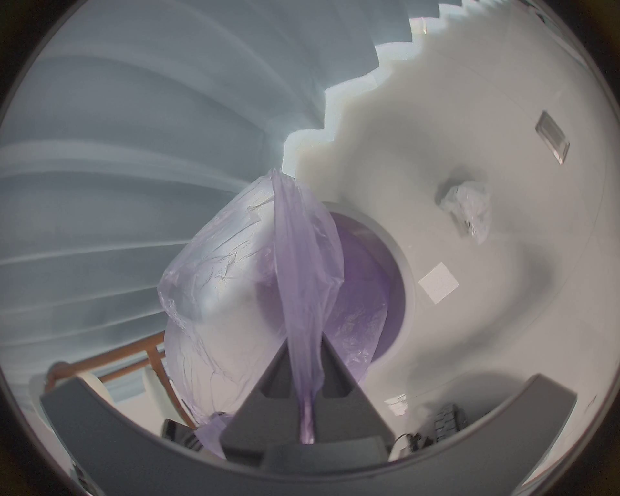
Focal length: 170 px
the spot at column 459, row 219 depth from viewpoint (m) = 0.253
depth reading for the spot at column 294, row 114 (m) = 0.320
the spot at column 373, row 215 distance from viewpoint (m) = 0.370
